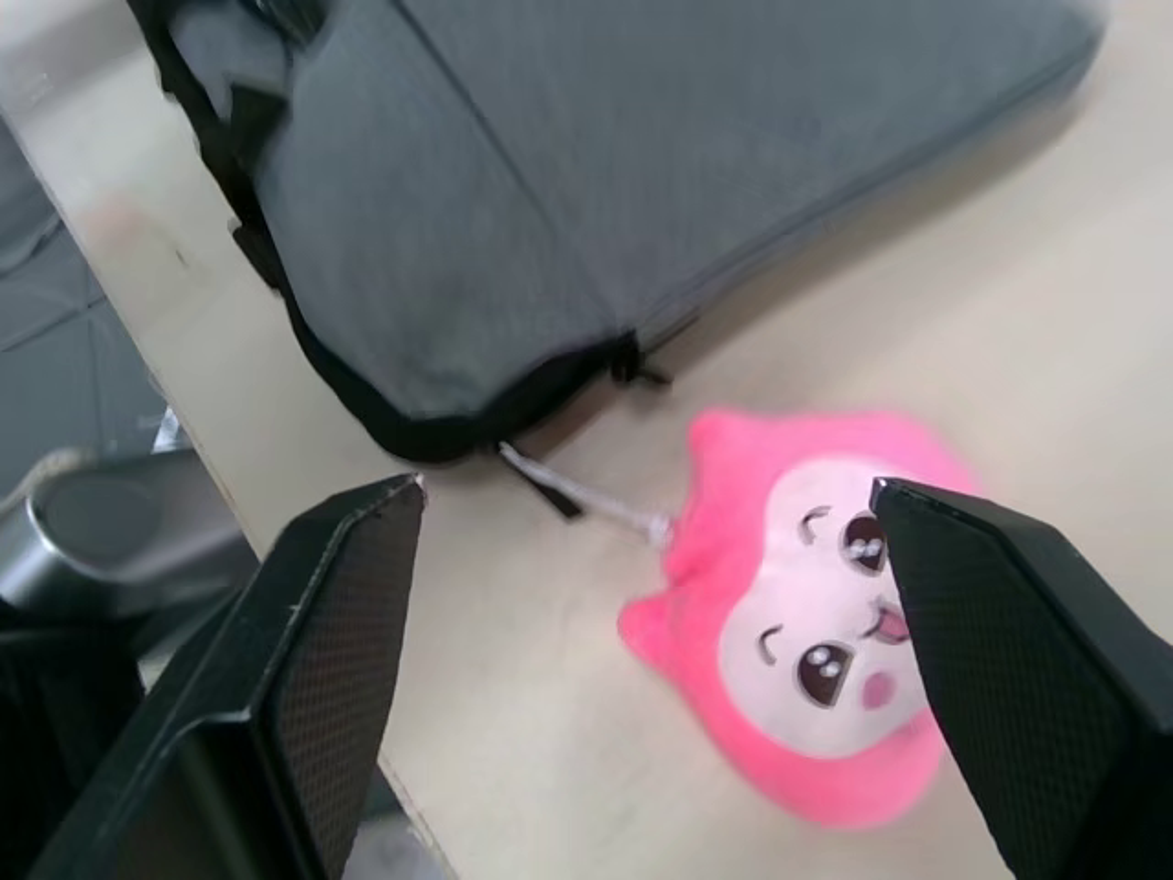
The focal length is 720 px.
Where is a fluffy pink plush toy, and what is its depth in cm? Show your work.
Pixel: (776, 627)
Opposite edges: (769, 796), (811, 417)
Apparent size = sqrt((811 - 769)**2 + (796 - 417)**2) = 381 px
True size ~ 8.3 cm
Depth = focal length * true size / apparent size = 720 * 8.3 / 381 = 15.7 cm
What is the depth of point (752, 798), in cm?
16.8
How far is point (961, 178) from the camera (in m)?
0.22
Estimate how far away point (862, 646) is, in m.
0.14
